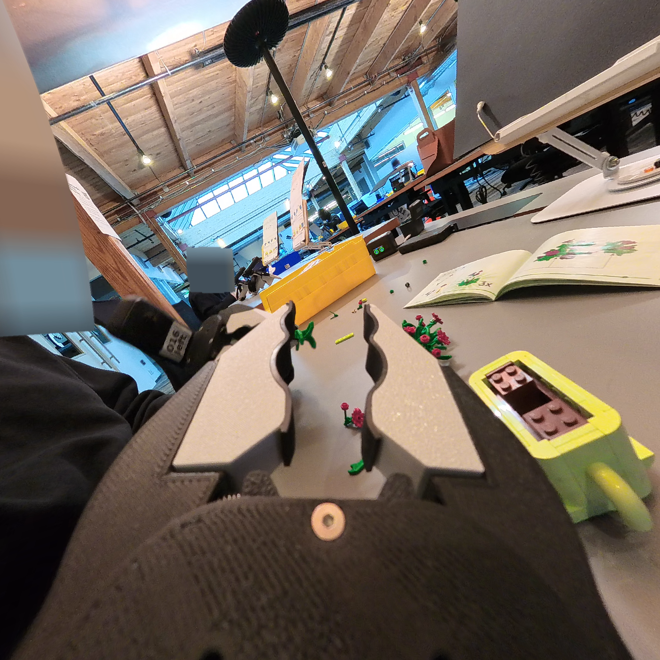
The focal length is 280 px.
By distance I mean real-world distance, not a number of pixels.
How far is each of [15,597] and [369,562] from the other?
244 mm

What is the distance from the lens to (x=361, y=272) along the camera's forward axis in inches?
27.24

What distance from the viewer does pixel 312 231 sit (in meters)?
4.57

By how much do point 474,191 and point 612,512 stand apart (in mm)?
4649

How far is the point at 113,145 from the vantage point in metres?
3.98

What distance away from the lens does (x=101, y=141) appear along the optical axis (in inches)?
148.79

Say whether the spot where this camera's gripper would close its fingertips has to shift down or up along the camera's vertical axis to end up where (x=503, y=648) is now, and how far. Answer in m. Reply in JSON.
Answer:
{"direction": "down", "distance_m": 0.057}

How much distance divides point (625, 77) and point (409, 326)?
0.31 metres

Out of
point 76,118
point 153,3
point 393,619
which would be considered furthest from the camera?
point 76,118

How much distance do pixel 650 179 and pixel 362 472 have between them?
1.580 ft

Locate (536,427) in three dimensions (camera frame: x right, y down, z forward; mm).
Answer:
(88, 42, 119)

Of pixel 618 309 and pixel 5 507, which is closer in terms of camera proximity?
pixel 5 507

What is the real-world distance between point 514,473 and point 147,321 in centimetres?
31.2

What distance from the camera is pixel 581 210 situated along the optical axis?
1.230ft

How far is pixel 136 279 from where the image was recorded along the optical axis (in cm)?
178.8

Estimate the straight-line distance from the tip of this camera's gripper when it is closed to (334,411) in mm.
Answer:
164

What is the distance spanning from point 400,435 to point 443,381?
26 mm

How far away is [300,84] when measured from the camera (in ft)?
16.31

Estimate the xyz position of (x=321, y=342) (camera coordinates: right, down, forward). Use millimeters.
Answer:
(-15, 23, 486)

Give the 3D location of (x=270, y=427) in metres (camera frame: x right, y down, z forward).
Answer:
(-0.015, 0.025, 0.071)

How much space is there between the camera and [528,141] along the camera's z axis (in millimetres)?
1522

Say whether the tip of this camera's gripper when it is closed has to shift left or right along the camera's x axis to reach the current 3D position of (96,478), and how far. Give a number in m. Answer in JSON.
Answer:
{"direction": "left", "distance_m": 0.192}

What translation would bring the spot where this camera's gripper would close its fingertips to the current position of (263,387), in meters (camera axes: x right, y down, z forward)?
(-0.020, 0.032, -0.069)

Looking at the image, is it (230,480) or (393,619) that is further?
(230,480)

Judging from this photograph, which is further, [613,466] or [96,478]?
[96,478]

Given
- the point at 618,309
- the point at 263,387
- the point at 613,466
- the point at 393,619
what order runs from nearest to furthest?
the point at 393,619 < the point at 263,387 < the point at 613,466 < the point at 618,309

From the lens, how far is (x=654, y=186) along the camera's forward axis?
32.6 cm
